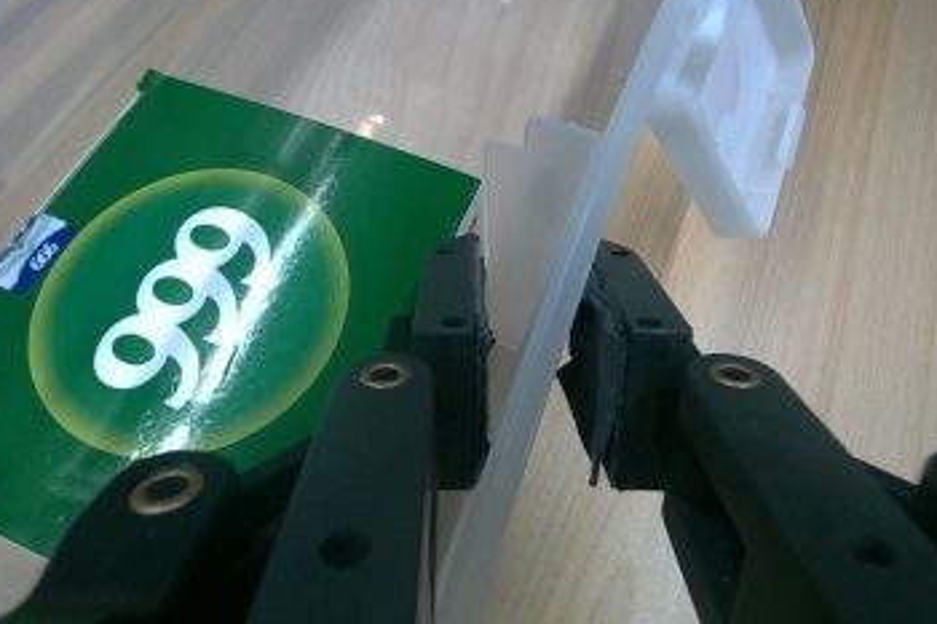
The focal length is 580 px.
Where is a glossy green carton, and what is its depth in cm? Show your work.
Position in the image: (204, 279)
Endpoints: (3, 534), (330, 128)
Apparent size = √((330 - 3)² + (534 - 128)²) = 521 px
Actual size ≈ 8.4 cm
Distance from the camera = focal length × actual size / apparent size = 580 × 8.4 / 521 = 9.4 cm
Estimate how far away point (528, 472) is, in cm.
16.3
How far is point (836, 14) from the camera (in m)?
0.239
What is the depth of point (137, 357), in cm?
9.5
